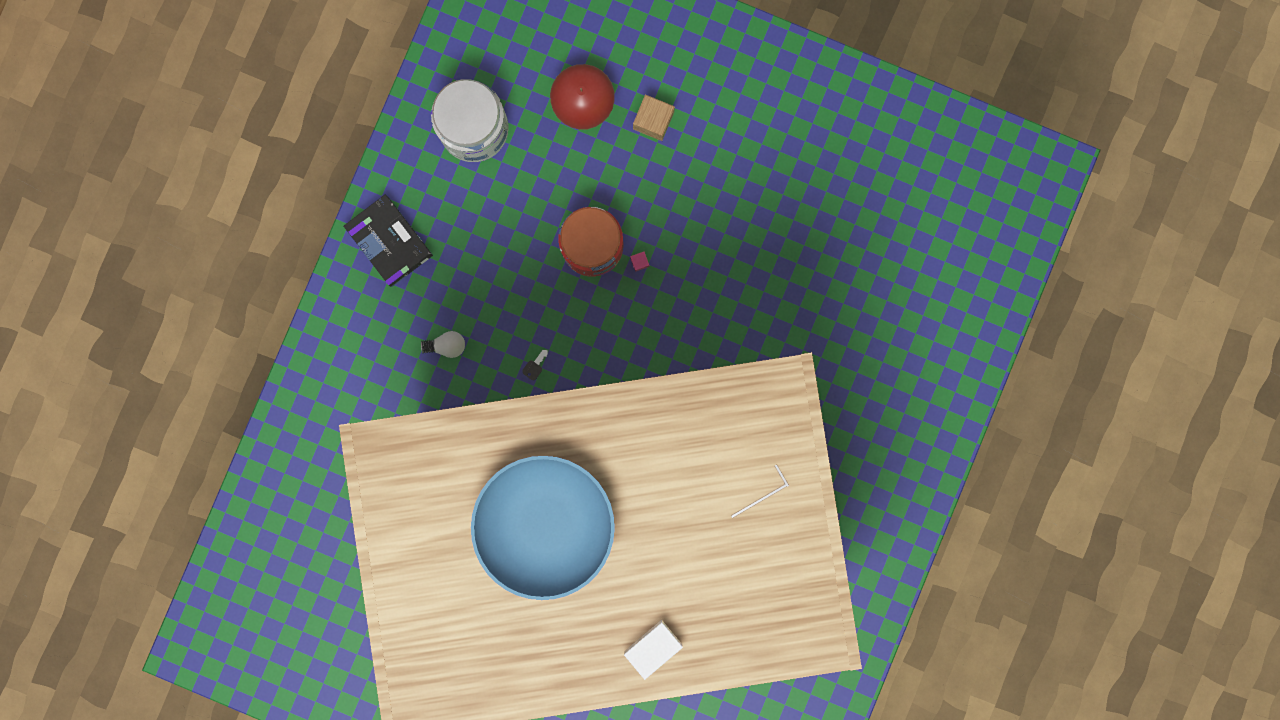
(1) What's the additional depth of the point at (122, 629) compared with the block at (639, 261)? Answer in m. Leave out the unit.
Solution: 0.80
(2) which is deeper the point at (494, 293) or the point at (477, 673)
Solution: point at (494, 293)
(3) Tell me the distance between the block at (639, 261) and the bulb at (445, 345). Answer in m. Leave out the unit.
Solution: 0.26
(4) Range to the cube at (653, 117)? Answer in m. Leave out the unit.
Solution: 2.07
(5) I need to know: is the point at (485, 456) nearer the camera than the point at (767, 239) is?
Solution: yes
(6) Can you estimate how far the cube at (653, 117) is from the jar at (470, 120)? Answer in m. Leave out the unit.
Solution: 0.23
